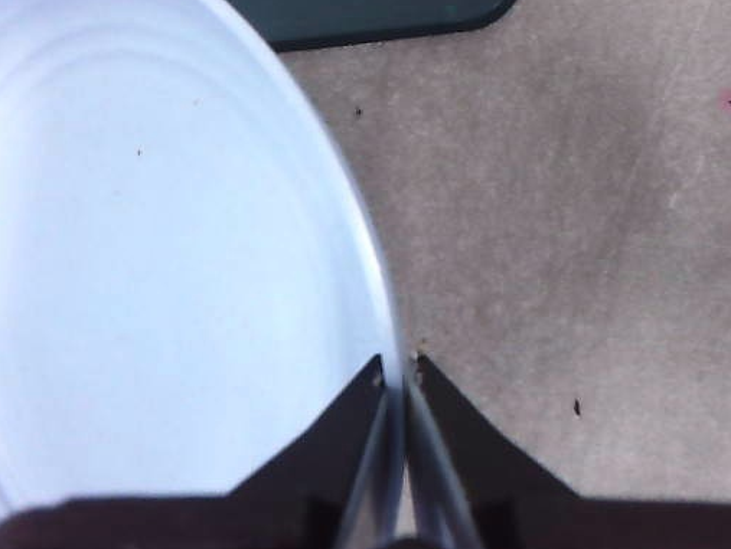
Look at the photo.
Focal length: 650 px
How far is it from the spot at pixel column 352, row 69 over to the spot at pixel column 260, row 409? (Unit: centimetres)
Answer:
19.6 cm
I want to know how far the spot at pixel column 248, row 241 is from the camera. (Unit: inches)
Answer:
6.6 in
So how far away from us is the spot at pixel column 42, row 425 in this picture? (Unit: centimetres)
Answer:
21.0 cm
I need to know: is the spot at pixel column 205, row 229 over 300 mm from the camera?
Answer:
no
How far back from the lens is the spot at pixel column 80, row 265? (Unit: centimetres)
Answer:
19.7 cm
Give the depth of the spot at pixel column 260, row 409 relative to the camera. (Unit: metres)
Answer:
0.173 m
